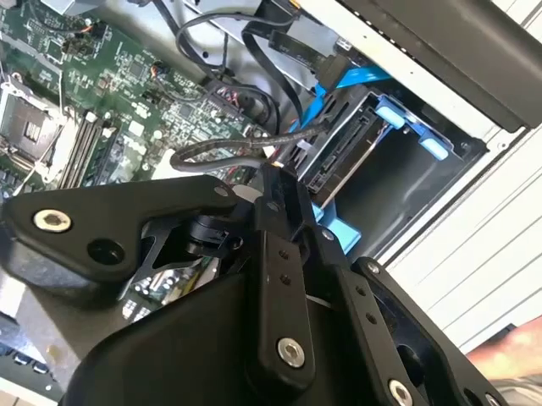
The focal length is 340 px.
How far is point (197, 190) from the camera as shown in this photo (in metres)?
0.105

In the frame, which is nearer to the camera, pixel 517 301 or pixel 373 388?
pixel 373 388

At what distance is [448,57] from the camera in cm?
15.3

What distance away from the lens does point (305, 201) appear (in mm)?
145

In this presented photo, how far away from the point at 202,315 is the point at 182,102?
0.294 m

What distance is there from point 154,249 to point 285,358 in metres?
0.050

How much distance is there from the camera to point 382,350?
75 millimetres

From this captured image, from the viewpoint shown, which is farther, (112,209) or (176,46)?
(176,46)

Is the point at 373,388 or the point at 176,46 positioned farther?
the point at 176,46

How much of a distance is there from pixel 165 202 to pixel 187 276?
0.344m

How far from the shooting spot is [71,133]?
1.157 ft

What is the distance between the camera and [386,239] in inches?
8.50

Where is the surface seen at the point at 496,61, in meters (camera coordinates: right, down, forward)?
(0.105, -0.065, 0.153)

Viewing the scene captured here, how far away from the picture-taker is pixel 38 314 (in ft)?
0.210

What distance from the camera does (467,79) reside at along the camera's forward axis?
0.157 m

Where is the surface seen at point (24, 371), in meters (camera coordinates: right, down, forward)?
(-0.247, 0.172, 0.335)

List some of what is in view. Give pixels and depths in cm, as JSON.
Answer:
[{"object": "disk", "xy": [339, 161], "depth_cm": 20.2}]

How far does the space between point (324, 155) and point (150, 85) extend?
211 millimetres
